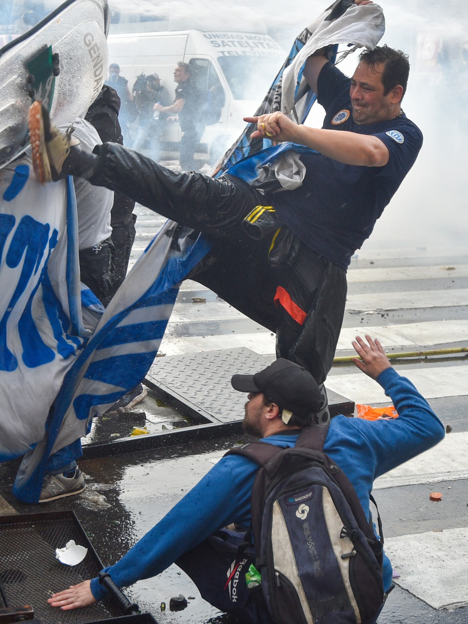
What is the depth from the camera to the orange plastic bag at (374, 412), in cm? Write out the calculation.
Opposite edges: (355, 412), (398, 414)
True size parallel to the image plane: about 25.5 cm
Apparent size = sqrt((398 - 355)^2 + (414 - 412)^2) = 43 px
Focal length: about 820 px
Depth = focal length * true size / apparent size = 820 * 25.5 / 43 = 486.3 cm
